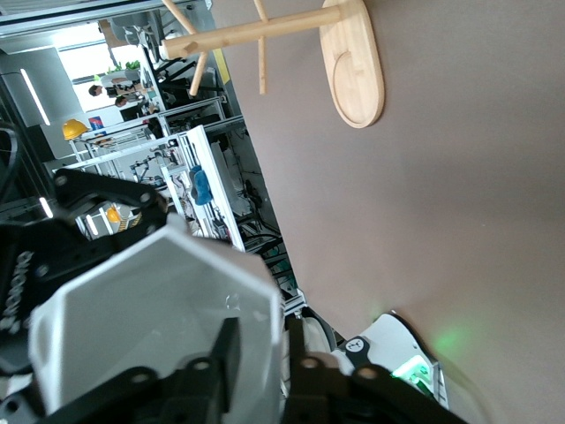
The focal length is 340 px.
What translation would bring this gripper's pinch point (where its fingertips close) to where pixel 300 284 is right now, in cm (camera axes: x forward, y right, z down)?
(112.4, 7.0, 20.9)

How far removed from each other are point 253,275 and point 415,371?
2.122 ft

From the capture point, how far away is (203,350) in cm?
16.1

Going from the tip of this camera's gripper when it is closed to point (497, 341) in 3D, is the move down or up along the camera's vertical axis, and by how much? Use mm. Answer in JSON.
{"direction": "down", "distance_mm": 128}

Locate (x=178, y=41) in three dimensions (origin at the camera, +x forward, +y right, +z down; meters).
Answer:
(0.435, -0.136, -0.221)

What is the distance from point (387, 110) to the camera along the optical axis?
52.7 cm

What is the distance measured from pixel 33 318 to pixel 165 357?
60 mm

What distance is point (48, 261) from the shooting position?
191 mm

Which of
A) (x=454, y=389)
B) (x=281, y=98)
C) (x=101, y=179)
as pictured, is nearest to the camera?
(x=101, y=179)

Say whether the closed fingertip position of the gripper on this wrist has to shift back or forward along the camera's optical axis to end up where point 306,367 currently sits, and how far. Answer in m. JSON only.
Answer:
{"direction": "back", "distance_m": 0.049}

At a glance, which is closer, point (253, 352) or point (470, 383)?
point (253, 352)

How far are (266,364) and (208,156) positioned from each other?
6.929ft

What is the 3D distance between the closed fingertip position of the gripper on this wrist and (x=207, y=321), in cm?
2.7

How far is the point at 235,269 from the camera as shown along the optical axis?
15.8 centimetres

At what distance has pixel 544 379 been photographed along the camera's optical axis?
44.7cm

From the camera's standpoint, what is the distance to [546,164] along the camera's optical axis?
1.137ft

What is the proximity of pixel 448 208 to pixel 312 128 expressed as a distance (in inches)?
14.78

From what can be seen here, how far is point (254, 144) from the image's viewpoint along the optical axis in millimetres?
1176

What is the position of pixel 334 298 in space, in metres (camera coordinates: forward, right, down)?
(1.024, 0.148, 0.254)

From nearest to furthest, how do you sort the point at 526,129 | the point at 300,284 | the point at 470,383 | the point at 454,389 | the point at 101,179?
the point at 101,179 → the point at 526,129 → the point at 470,383 → the point at 454,389 → the point at 300,284

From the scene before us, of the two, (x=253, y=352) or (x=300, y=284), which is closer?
(x=253, y=352)

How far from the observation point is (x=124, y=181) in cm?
21.9

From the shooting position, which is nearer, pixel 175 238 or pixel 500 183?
pixel 175 238

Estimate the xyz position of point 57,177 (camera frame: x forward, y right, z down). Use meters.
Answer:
(0.214, -0.143, -0.023)

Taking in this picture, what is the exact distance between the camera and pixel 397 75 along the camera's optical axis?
0.482m

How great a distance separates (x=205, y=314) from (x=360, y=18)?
0.485 meters

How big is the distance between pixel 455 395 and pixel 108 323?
70.3 centimetres
